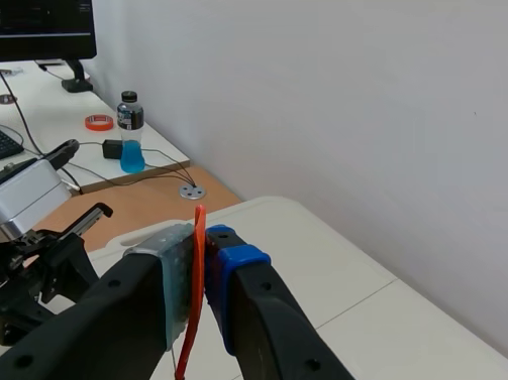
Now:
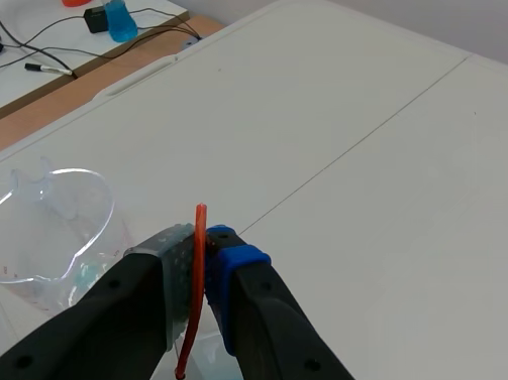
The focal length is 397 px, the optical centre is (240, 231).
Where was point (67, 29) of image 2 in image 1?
[84, 150]
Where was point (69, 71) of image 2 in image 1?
[77, 187]
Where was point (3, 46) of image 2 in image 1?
[23, 150]
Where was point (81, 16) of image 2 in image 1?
[100, 143]
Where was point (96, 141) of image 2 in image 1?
hidden
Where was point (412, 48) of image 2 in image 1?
[357, 263]
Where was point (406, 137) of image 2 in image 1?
[343, 337]
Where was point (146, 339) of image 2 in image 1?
on the gripper
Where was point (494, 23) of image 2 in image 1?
[417, 252]
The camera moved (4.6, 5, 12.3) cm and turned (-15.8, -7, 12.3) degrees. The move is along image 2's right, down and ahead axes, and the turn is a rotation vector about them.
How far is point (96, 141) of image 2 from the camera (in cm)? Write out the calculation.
In image 1: hidden, so can't triangulate
Depth by eye ~ 42.2 cm
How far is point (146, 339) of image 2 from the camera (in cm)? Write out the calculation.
In image 1: it moves with the camera, so can't triangulate
Depth by eye ~ 9.6 cm
